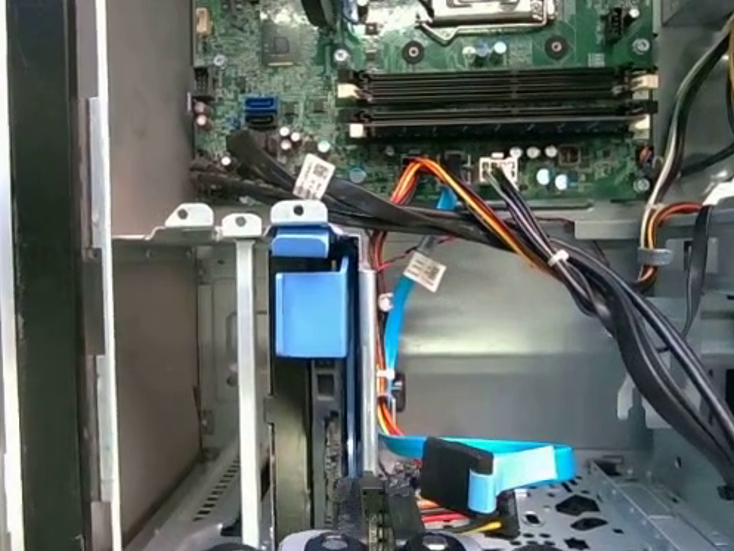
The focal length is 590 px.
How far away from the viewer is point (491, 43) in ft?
1.02

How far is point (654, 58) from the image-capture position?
318mm

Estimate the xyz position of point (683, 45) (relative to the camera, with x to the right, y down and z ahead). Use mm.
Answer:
(170, -124, 319)

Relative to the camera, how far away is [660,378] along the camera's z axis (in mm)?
215

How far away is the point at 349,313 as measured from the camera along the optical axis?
18.5cm

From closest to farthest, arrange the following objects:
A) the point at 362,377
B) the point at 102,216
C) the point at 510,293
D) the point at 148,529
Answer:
the point at 102,216 → the point at 362,377 → the point at 148,529 → the point at 510,293

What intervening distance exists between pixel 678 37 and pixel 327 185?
0.22 metres

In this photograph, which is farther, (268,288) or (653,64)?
(653,64)

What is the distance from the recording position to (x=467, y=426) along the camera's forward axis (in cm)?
33.7

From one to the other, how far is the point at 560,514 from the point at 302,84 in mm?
253

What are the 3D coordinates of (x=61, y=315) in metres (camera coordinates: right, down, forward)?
(-0.088, 0.011, 0.163)

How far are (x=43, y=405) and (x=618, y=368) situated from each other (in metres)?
0.29

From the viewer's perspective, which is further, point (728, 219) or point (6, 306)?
point (6, 306)

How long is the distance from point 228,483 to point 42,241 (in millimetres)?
151

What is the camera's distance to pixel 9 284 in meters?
0.34

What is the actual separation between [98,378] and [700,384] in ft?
0.69

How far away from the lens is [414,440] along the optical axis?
22.3 cm

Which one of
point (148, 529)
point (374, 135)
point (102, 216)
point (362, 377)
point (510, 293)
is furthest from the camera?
point (510, 293)

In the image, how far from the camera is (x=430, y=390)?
1.104 feet

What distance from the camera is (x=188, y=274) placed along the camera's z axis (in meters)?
0.32

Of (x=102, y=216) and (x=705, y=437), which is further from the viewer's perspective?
(x=705, y=437)

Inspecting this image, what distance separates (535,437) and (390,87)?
0.21 m

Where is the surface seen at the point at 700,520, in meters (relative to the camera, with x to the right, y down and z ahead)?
(0.152, 0.112, 0.271)
